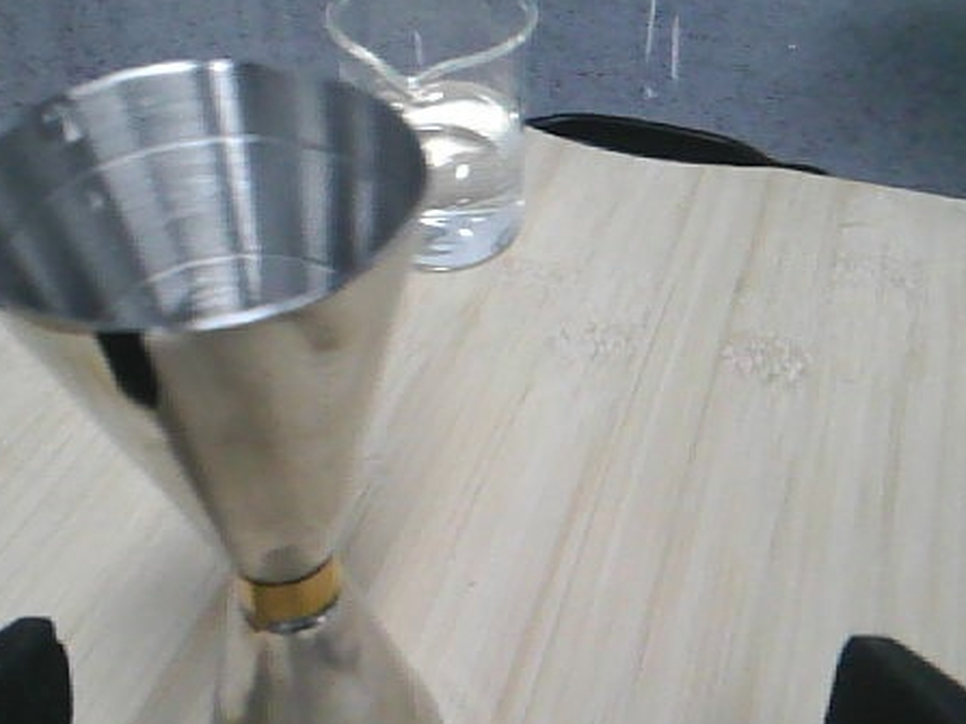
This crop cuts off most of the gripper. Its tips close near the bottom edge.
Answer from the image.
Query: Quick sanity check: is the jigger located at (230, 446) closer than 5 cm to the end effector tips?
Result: Yes.
